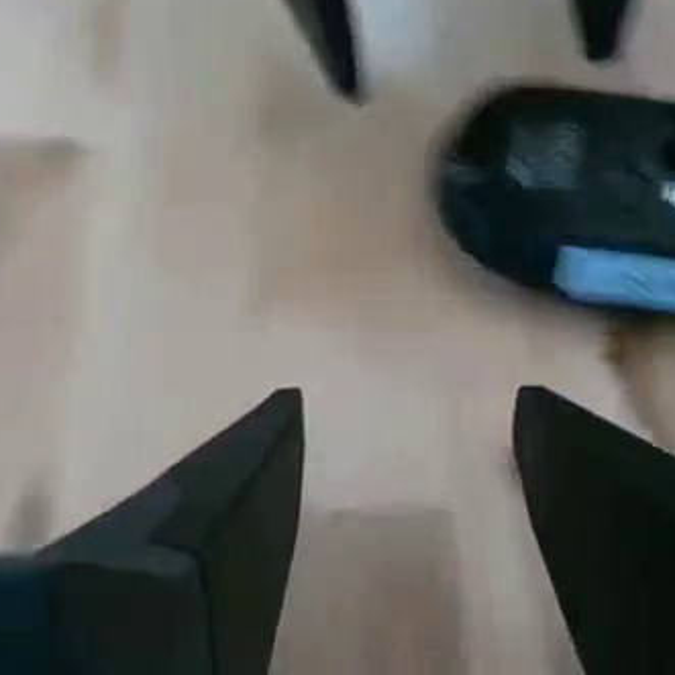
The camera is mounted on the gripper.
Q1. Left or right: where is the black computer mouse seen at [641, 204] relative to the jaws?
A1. right

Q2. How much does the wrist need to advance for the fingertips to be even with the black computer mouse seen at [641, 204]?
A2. approx. 4.6 cm

